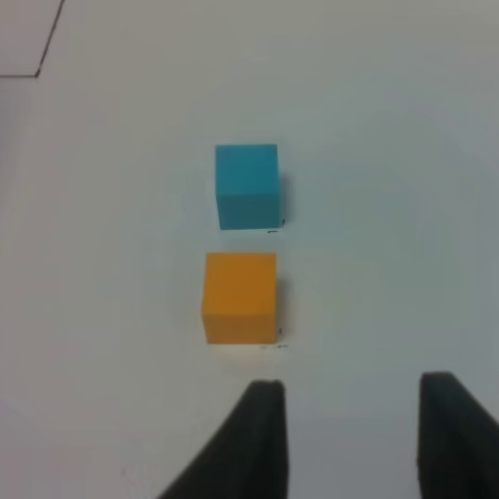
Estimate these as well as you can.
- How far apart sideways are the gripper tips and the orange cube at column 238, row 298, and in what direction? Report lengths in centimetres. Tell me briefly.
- Best guess: 4.4 cm left.
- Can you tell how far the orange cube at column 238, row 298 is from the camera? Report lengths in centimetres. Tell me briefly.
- Around 36.1 cm.
